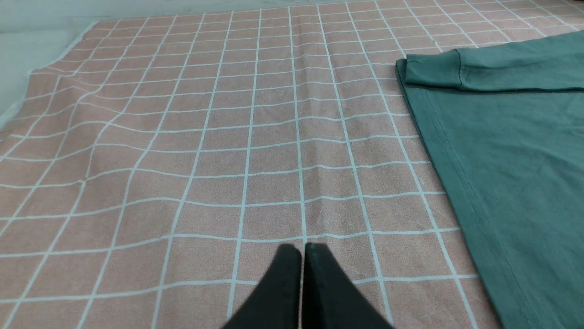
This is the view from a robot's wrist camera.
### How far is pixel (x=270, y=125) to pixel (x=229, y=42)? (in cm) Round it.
about 24 centimeters

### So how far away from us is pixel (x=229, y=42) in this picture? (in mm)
about 595 millimeters

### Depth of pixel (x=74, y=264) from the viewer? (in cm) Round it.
about 29 centimeters

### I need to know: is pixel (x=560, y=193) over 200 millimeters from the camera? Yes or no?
yes

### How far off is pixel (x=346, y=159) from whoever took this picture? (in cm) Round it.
about 36 centimeters

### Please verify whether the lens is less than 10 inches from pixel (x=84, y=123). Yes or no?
no

